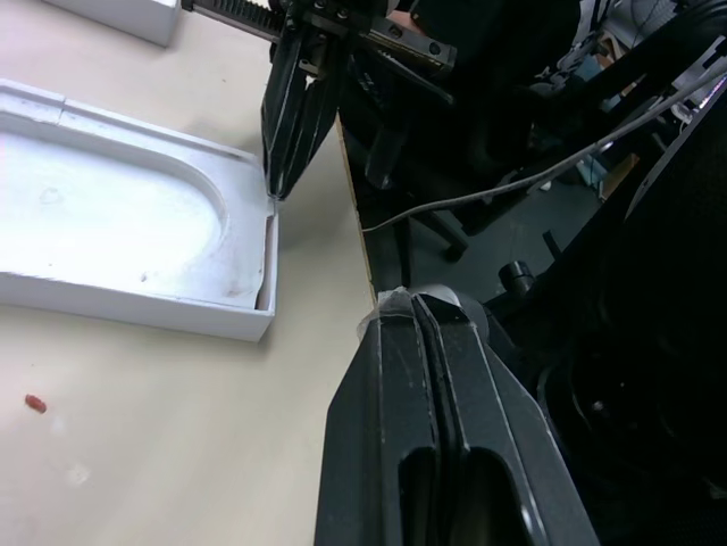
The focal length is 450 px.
The scene depth at the point at (67, 414) is 6 inches.
Checking the point at (174, 184) against the point at (42, 485), the farther from the camera turns out to be the point at (174, 184).
From the point at (174, 184) to the point at (67, 414) it is 5 inches.
The estimated depth of the point at (294, 173) from the camera is 8 inches.
In camera coordinates, the point at (57, 212) has a depth of 7 inches.
